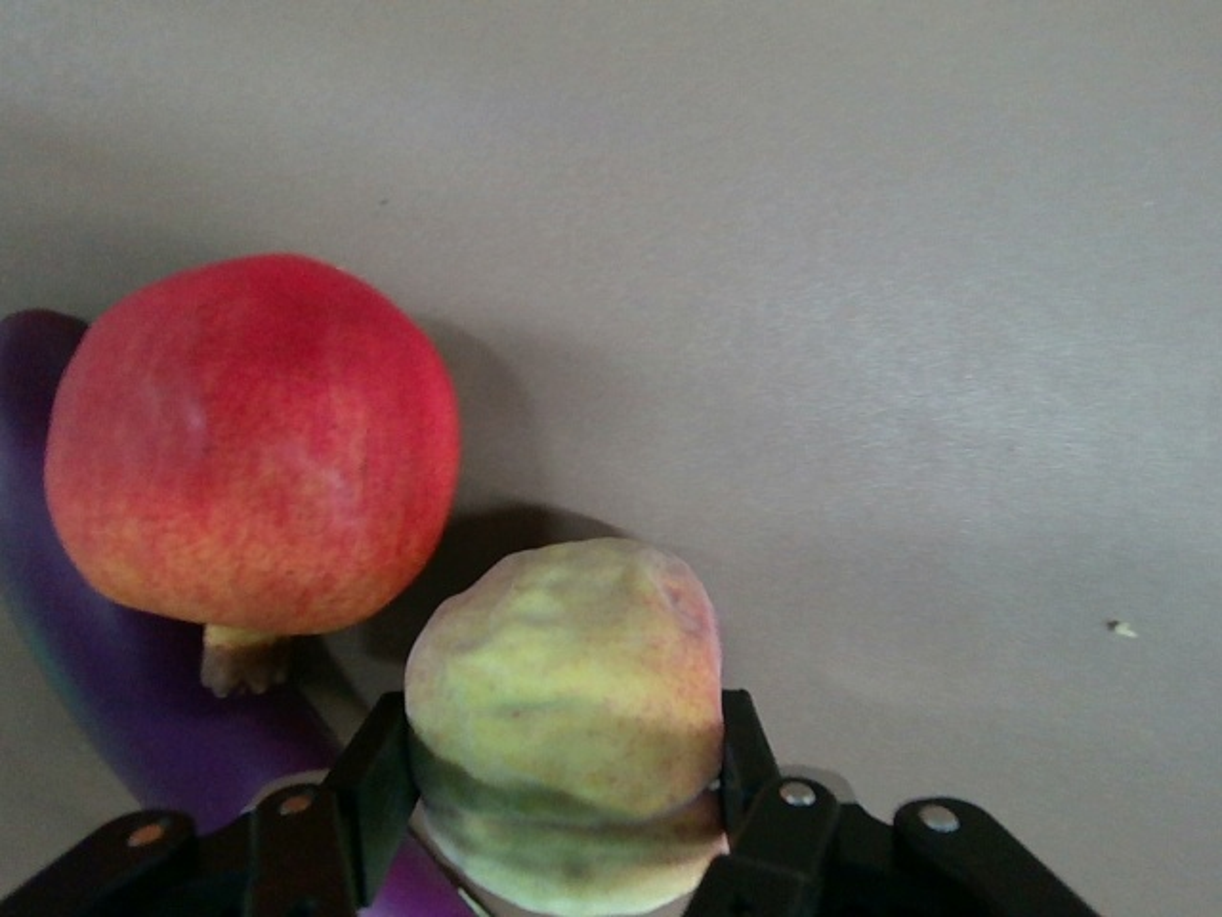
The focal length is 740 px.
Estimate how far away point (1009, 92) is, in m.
0.174
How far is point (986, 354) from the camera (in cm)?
18.1
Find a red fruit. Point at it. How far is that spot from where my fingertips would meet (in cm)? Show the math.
Where the fingertips would meet: at (567, 730), depth ≈ 16.4 cm
Red fruit: at (252, 444), depth ≈ 12.1 cm
Forward = object depth − fingertip depth = 12.1 − 16.4 = -4.3 cm
Right of the fingertips ≈ -4.9 cm
Down from the fingertips ≈ -6.3 cm
Straight-line distance = √(forward² + right² + down²) = √((-4.3)² + (-4.9)² + (-6.3)²) = 9.1 cm
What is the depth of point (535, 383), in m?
0.184
